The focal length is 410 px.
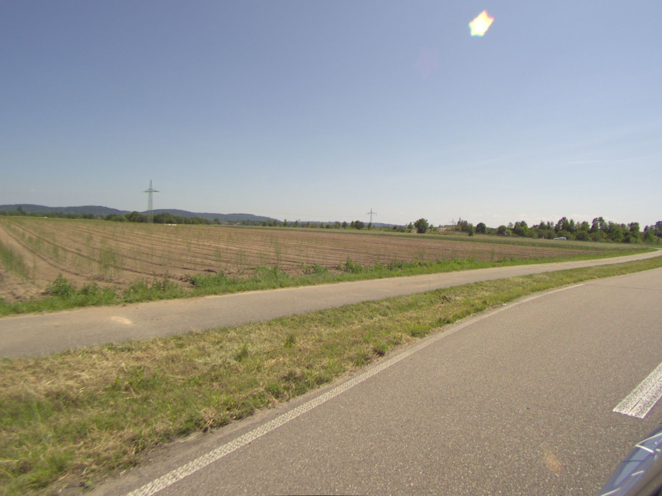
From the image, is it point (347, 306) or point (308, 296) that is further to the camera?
point (308, 296)

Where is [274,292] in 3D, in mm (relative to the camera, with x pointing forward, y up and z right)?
(11033, -1143, -1514)

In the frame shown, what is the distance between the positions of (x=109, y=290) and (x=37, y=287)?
63.7 inches

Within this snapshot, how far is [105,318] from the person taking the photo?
281 inches

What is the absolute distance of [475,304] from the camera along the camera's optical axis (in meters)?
9.51

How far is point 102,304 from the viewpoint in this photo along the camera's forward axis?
8231mm

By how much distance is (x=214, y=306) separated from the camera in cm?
870

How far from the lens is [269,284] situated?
38.6 ft

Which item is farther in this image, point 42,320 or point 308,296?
point 308,296

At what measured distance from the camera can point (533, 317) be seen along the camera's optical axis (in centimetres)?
848

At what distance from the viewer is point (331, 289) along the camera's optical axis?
11931 mm

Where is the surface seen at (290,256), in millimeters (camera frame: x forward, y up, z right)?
(29826, -602, -2950)

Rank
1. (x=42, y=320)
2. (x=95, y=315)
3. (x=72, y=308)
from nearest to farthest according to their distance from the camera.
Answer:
(x=42, y=320), (x=95, y=315), (x=72, y=308)

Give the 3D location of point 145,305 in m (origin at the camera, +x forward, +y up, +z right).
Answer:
(8.54, -1.16, -3.92)

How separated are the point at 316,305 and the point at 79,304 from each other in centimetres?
481

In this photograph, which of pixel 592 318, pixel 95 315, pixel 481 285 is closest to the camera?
pixel 95 315

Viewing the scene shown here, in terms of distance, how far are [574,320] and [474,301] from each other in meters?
2.26

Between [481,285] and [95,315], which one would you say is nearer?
[95,315]

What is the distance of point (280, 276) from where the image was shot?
13.0 m

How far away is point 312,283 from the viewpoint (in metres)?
12.8

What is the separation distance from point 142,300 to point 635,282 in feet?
57.2

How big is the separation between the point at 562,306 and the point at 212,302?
8.25 metres

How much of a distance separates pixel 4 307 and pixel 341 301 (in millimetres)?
6740
